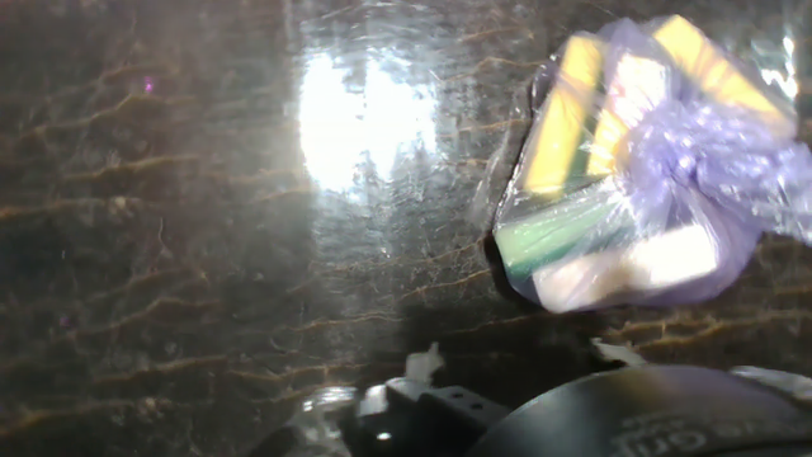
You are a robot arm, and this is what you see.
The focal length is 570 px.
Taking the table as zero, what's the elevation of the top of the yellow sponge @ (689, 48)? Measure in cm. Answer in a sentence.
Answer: Its top is 9.4 cm up.
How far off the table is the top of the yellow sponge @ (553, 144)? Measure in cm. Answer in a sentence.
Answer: It reaches 8.9 cm.
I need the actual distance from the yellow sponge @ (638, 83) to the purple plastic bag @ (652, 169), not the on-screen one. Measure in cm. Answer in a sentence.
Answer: I get 5.1 cm.
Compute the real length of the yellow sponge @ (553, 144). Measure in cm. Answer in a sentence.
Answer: It comes to about 9.8 cm.
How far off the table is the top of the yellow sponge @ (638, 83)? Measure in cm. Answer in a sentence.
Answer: Its top is 10.6 cm up.
